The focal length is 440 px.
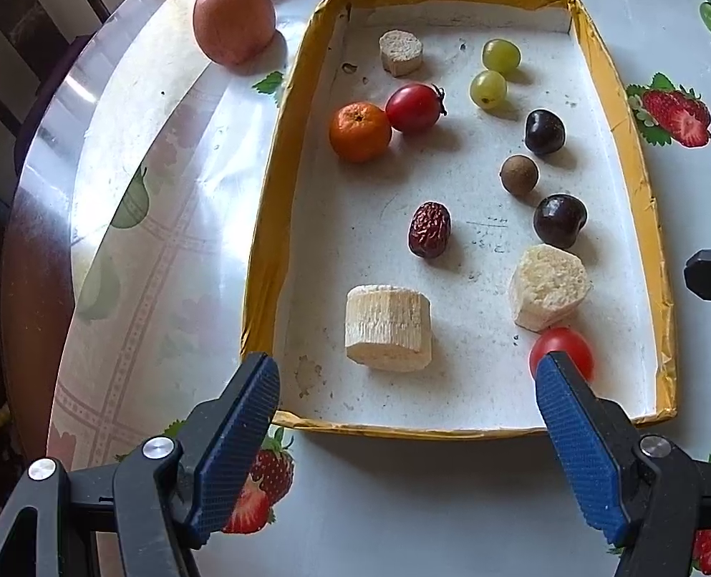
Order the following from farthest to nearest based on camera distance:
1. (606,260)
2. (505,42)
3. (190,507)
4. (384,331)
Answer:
(505,42) → (606,260) → (384,331) → (190,507)

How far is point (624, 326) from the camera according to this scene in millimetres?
192

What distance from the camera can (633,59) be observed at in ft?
0.842

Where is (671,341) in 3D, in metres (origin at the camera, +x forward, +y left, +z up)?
(0.156, -0.137, -0.027)

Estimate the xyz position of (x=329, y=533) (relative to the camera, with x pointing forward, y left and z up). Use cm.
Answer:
(19.4, 1.6, -12.1)

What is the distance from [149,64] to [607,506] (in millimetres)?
513

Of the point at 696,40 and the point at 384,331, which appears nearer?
the point at 384,331

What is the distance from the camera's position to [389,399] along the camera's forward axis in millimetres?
204

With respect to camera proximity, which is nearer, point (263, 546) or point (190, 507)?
point (190, 507)

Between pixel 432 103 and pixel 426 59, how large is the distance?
68mm

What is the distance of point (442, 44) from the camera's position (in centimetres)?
28.2

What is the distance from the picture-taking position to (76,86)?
16.60 inches

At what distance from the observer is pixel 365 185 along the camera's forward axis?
0.249 m

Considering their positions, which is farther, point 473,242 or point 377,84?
point 377,84

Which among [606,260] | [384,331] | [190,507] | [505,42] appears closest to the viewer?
[190,507]

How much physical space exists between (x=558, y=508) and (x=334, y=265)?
0.167m

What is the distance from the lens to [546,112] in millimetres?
224

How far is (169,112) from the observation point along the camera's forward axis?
358 mm

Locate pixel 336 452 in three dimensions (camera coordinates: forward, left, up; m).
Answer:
(0.207, 0.011, -0.081)

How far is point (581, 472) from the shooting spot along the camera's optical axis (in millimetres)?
80

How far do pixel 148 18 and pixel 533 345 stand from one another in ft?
1.859

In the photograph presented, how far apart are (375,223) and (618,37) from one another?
0.845 ft

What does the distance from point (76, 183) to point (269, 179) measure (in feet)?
0.895
